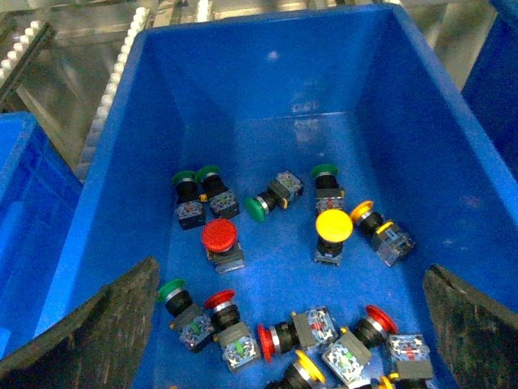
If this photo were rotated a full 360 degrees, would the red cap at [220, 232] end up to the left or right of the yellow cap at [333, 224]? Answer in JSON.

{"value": "left"}

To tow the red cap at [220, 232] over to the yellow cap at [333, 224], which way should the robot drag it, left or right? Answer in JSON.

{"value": "right"}

